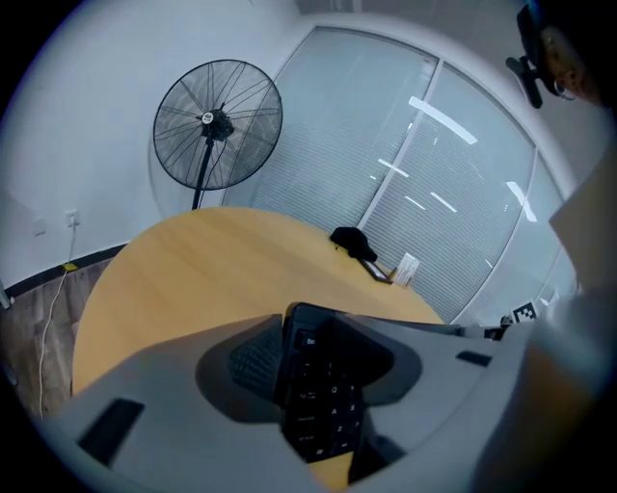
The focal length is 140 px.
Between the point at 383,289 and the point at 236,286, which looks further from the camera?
the point at 383,289

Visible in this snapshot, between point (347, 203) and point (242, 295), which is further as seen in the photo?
point (347, 203)

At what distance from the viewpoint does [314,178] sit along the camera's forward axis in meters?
0.910

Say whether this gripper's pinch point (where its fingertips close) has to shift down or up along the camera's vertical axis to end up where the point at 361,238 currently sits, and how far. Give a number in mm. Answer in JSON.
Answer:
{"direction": "up", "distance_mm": 92}

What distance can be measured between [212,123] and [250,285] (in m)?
0.933

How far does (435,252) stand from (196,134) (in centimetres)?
167.2

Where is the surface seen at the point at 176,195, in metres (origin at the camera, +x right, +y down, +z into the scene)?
(-1.039, -0.391, 0.874)

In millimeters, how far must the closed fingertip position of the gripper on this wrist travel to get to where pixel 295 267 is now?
260

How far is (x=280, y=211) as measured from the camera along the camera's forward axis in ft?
3.366

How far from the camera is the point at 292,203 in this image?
0.992 m

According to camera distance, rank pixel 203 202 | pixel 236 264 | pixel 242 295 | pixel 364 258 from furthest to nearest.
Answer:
pixel 203 202 > pixel 364 258 > pixel 236 264 > pixel 242 295

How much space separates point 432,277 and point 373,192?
72.6cm

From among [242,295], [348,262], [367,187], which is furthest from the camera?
[367,187]

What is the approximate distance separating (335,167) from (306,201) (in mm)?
300

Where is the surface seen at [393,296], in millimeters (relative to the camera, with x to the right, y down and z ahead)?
(308, 185, 474)

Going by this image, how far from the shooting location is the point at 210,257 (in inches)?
9.70

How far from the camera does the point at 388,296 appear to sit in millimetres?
453

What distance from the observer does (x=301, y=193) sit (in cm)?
95.7

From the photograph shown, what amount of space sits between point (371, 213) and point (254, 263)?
0.795 metres

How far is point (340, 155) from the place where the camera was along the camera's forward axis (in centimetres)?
82.8

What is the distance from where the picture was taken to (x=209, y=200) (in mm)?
1070

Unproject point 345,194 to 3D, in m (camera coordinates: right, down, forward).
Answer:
(0.229, -0.323, 0.883)

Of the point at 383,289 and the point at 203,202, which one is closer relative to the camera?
the point at 383,289

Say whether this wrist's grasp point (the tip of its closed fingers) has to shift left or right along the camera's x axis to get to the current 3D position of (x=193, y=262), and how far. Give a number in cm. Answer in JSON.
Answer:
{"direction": "left", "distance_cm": 21.1}

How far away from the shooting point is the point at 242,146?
704 millimetres

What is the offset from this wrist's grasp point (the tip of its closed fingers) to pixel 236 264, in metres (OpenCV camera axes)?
(-0.151, -0.017, 0.158)

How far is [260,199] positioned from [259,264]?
884 mm
